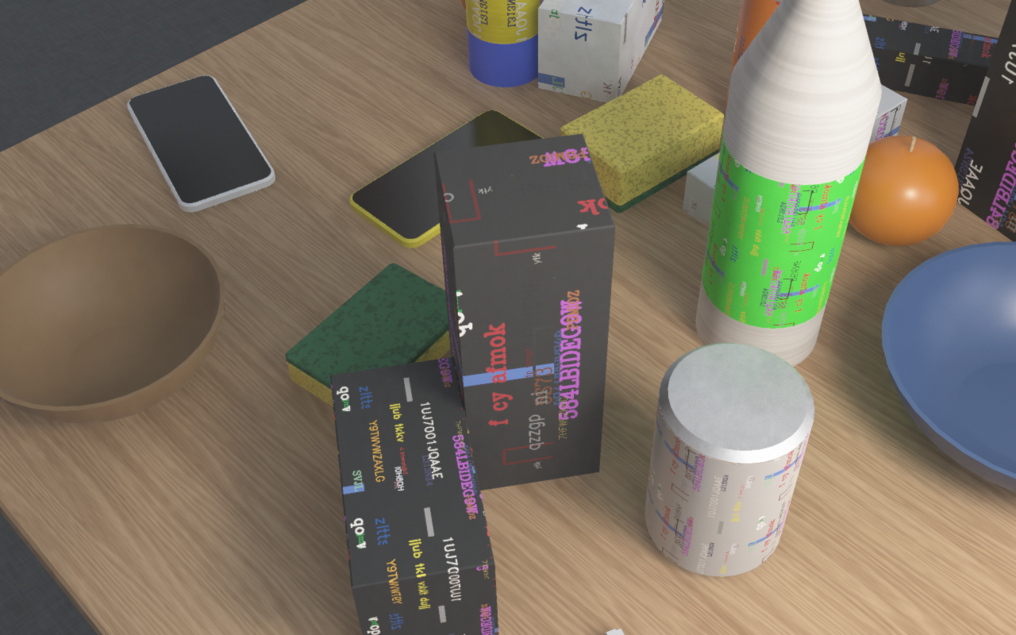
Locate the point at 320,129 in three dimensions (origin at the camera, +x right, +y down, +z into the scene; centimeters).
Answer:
(-14.3, -14.3, 87.5)

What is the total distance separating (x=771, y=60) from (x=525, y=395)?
207mm

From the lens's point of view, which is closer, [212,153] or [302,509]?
[302,509]

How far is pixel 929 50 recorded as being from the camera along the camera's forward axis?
86.7 cm

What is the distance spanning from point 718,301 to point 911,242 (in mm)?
161

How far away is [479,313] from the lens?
21.33 inches

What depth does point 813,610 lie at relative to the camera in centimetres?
59.4

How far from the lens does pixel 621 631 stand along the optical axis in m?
0.578

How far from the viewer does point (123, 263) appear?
74.1cm

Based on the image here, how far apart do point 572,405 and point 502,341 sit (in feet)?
0.223

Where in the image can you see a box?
(528, 303)

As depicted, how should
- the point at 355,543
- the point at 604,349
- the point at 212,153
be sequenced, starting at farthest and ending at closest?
1. the point at 212,153
2. the point at 604,349
3. the point at 355,543

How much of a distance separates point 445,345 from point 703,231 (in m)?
0.204

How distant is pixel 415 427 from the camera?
0.586 meters

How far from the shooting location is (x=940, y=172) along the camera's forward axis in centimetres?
73.1

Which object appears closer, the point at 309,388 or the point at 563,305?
the point at 563,305

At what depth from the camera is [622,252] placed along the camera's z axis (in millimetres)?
778

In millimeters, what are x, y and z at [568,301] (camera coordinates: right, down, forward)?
(29, -8, 546)
